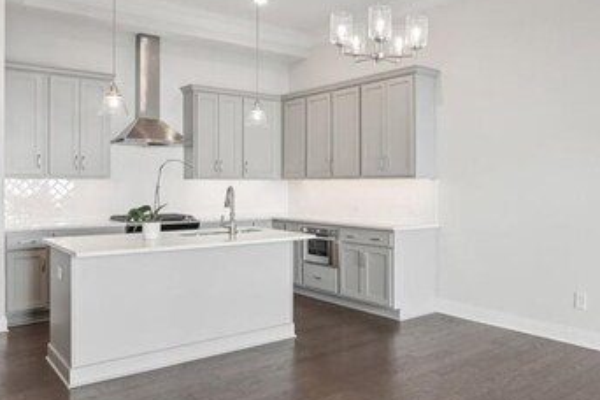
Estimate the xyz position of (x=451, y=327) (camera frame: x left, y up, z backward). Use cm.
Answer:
(-135, -112, -503)

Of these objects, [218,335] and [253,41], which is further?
[253,41]

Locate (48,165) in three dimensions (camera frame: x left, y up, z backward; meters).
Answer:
(2.39, 0.34, -5.98)

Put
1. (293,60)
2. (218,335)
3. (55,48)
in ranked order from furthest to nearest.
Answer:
(293,60)
(55,48)
(218,335)

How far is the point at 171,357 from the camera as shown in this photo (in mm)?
4247

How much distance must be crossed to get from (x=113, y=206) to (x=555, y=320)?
15.3ft

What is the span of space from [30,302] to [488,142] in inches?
170

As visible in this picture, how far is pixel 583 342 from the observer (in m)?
4.29

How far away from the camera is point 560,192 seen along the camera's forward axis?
4433 mm

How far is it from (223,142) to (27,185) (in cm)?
205

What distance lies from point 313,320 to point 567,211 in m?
2.49

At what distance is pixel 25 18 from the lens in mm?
6082

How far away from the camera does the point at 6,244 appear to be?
17.8 ft

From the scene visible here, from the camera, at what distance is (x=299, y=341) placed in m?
4.75

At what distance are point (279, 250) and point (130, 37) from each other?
3366mm

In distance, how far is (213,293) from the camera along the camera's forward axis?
4.41m

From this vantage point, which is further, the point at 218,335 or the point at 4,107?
the point at 4,107

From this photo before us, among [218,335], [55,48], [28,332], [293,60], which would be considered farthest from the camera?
[293,60]

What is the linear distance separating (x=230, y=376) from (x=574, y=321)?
2.64 metres

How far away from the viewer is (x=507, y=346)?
438 cm

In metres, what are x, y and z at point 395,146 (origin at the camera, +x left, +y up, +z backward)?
(-0.96, 0.53, -5.64)

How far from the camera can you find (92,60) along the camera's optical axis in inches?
254

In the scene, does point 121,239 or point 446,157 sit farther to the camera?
point 446,157
